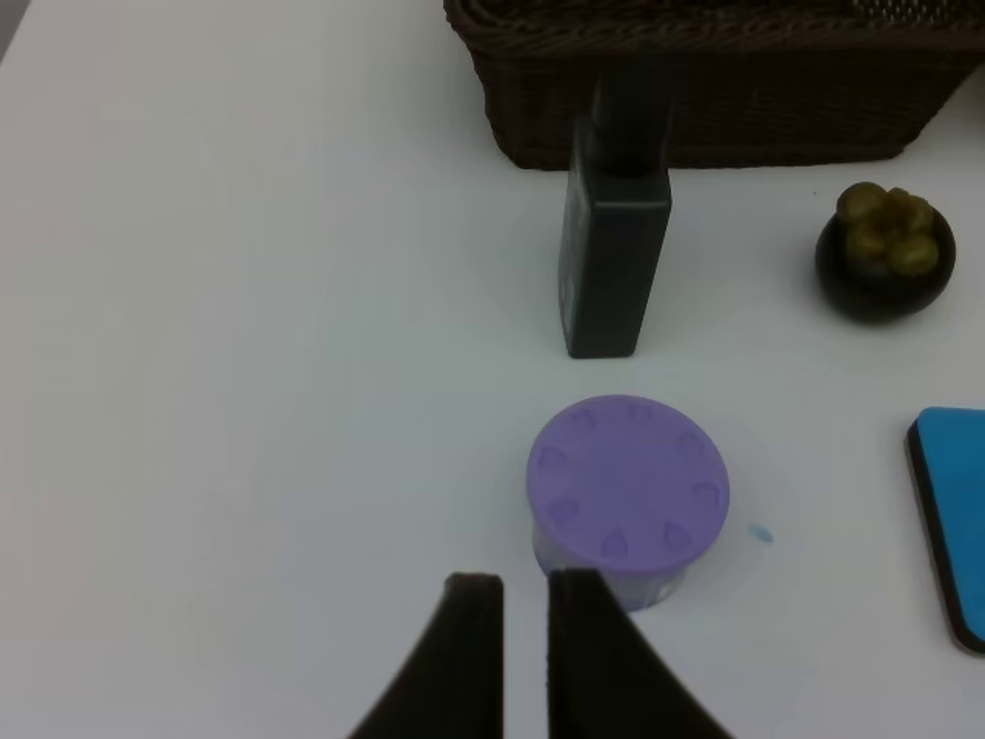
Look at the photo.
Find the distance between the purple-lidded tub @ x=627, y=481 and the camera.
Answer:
35.0 cm
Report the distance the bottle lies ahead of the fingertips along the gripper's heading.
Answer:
26.2 cm
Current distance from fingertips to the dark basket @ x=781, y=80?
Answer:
40.5 cm
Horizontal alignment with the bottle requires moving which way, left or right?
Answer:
right
